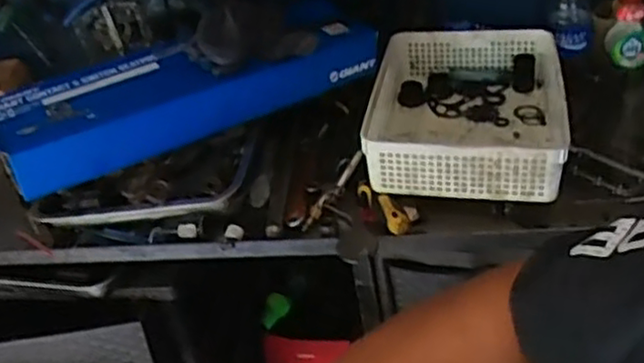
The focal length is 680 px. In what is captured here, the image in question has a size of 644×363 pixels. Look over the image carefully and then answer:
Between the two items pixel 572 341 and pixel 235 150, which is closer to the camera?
pixel 572 341

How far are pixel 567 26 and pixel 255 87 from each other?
50.9 centimetres

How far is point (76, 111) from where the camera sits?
0.828m

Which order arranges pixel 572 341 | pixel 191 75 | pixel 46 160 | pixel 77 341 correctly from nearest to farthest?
pixel 572 341, pixel 46 160, pixel 191 75, pixel 77 341

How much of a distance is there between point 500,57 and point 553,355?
2.526 ft

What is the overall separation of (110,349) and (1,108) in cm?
37.4

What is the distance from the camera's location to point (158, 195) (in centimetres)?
83.2

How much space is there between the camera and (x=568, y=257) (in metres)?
0.358

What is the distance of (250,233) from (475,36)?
0.472m

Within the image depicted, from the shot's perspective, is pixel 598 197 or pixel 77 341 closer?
pixel 598 197

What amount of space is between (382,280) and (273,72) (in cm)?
31.0

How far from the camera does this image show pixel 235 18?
0.865 m

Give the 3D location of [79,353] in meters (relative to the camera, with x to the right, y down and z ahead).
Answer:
(-0.346, 0.243, 0.996)

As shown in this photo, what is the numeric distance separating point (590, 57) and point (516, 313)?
77.7 centimetres

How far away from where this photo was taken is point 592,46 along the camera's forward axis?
1.035m

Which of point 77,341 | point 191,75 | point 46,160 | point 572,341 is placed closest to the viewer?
point 572,341

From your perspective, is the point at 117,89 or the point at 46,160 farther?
the point at 117,89

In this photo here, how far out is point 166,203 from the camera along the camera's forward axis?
0.830 m

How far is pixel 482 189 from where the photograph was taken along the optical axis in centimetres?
83.5

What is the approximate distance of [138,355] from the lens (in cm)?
99.4

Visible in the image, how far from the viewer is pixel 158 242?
90.4 cm

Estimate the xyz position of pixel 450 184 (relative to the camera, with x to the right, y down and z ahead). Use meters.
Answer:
(0.157, 0.003, 0.841)

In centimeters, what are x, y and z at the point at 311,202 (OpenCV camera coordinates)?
(-1.5, 2.6, 91.8)
